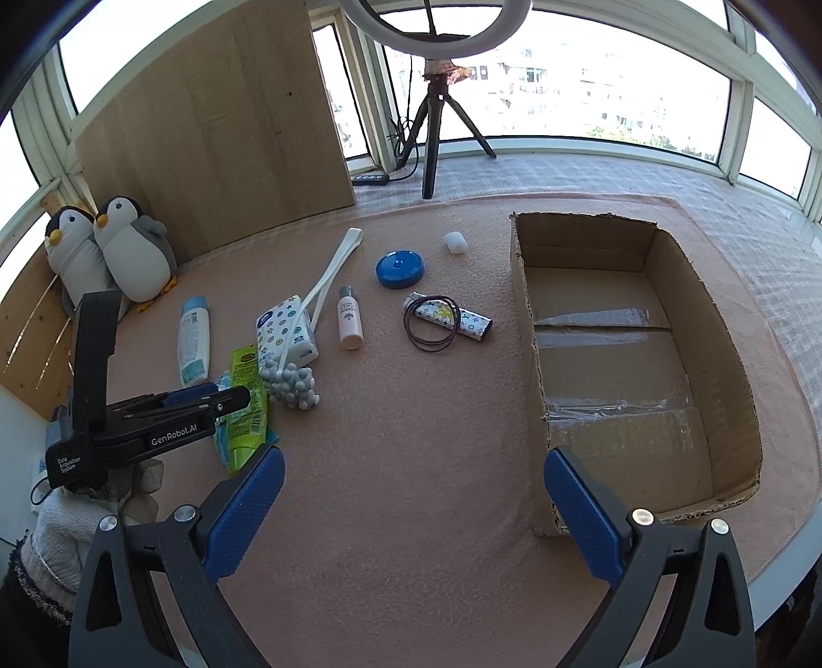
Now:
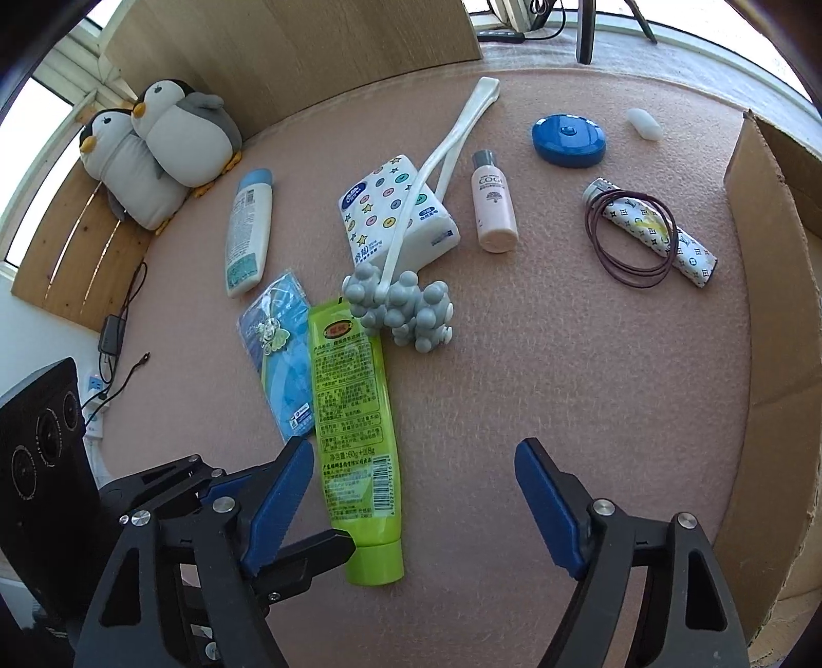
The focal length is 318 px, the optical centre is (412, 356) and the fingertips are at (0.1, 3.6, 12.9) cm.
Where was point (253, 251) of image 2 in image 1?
[200, 358]
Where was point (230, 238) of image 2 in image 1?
[182, 348]
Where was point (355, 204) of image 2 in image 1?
[264, 326]
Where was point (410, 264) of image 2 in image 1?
[298, 362]
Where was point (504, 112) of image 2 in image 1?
[362, 253]
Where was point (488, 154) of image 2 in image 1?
[348, 288]
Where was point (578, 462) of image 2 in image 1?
[409, 452]
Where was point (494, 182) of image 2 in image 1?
[349, 307]
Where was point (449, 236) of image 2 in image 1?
[310, 353]
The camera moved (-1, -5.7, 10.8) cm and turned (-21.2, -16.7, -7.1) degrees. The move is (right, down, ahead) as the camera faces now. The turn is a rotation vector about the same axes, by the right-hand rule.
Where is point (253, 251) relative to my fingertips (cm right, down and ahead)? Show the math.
Match in image 1: (200, 358)
Lens distortion: too large to triangulate
Estimated depth: about 21.6 cm
Right of the camera: about -12.5 cm
Down from the camera: about -8.2 cm
From the fingertips = (right, down, depth) - fingertips = (-12.5, -8.2, 21.6) - (0.1, 3.6, 12.9) = (-12.6, -11.8, 8.7) cm
Between the fingers? no
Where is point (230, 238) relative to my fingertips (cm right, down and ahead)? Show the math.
Match in image 1: (182, 348)
Lens distortion: too large to triangulate
Estimated depth: about 22.7 cm
Right of the camera: about -15.6 cm
Down from the camera: about -10.2 cm
From the fingertips = (right, down, depth) - fingertips = (-15.6, -10.2, 22.7) - (0.1, 3.6, 12.9) = (-15.7, -13.8, 9.8) cm
Between the fingers? no
